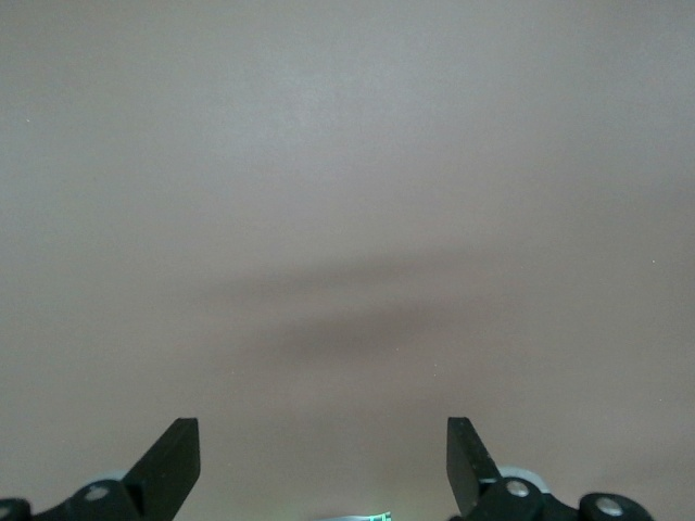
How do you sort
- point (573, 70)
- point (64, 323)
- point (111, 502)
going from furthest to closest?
point (64, 323) > point (573, 70) > point (111, 502)

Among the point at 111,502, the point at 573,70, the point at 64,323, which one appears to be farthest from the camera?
the point at 64,323

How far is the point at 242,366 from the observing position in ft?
1.957

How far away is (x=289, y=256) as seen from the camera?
563 mm

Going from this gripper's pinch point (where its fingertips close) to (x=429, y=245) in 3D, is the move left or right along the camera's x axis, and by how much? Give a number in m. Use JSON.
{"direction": "right", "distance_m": 0.116}

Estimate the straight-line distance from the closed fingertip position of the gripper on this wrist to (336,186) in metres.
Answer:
0.414

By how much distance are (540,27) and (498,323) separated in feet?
1.260

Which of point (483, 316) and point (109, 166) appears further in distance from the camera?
point (483, 316)

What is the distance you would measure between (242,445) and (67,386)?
10.29 inches

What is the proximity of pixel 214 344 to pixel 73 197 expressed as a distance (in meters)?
0.263

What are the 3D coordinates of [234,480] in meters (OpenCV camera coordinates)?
(-0.178, 0.329, 0.639)

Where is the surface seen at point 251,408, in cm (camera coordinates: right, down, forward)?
(-14.5, 20.9, 61.2)

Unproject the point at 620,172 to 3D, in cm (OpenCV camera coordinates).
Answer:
(35.7, -12.4, 55.3)

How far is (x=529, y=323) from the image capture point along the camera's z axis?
1.959 feet

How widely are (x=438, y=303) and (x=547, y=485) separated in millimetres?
359

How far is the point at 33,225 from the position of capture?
1.771ft

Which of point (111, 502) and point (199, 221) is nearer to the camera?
point (111, 502)

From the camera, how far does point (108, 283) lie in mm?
562

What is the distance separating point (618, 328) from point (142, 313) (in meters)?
0.673

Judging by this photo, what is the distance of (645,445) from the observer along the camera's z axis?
650 millimetres

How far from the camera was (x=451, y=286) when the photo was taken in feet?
1.904

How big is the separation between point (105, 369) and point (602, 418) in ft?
2.413

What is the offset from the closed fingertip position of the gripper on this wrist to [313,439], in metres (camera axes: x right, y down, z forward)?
(-0.046, 0.198, 0.463)

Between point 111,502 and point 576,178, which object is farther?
point 576,178

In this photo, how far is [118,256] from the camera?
21.83 inches

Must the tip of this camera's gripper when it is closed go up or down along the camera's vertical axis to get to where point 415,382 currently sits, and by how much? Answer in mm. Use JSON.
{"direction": "down", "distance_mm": 109}

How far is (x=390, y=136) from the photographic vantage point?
0.533 m
